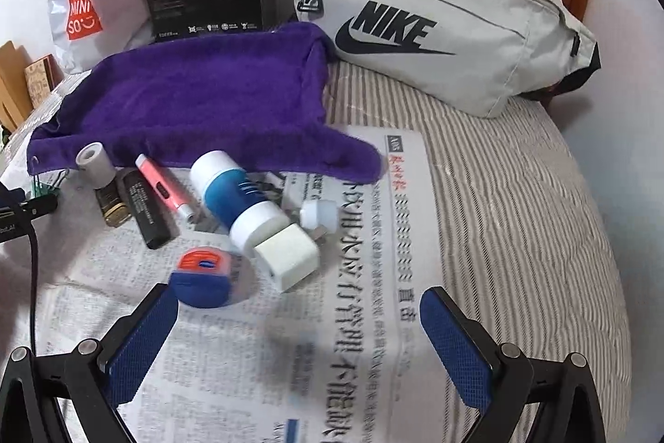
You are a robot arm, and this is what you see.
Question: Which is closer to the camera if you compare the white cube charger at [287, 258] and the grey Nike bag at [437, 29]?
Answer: the white cube charger

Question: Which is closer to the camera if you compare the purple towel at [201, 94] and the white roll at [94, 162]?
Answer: the white roll

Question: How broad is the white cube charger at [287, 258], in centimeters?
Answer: about 3.1 cm

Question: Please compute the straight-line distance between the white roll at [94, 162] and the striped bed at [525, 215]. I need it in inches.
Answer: about 14.9 in

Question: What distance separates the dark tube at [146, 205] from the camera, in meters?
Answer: about 0.194 m

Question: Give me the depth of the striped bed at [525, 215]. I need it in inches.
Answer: about 7.8 in

